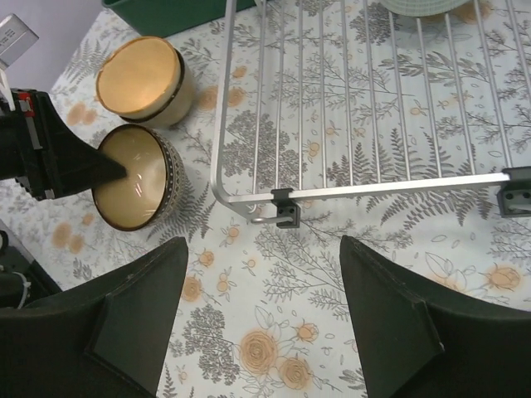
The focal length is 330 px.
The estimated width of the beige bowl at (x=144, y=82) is 12 centimeters.
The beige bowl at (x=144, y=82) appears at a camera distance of 40 centimeters.
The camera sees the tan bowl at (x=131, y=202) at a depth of 37 centimeters.
